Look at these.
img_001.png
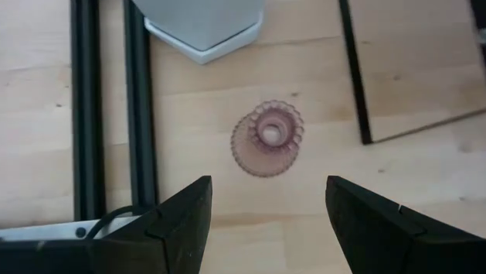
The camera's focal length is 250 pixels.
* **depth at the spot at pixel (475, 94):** 25.8 centimeters
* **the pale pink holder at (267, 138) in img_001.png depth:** 25.7 centimeters
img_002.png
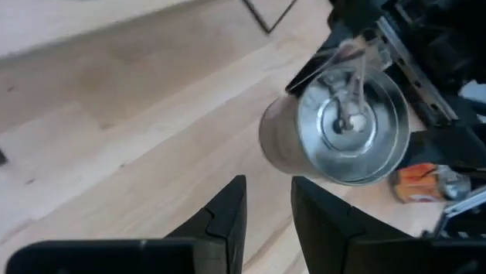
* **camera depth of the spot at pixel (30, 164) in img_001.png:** 24.7 centimeters
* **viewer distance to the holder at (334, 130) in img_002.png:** 16.3 centimeters
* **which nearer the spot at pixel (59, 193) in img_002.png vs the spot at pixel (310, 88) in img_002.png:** the spot at pixel (310, 88) in img_002.png
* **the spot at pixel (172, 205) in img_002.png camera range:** 29.9 centimeters
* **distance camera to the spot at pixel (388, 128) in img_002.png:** 16.4 centimeters
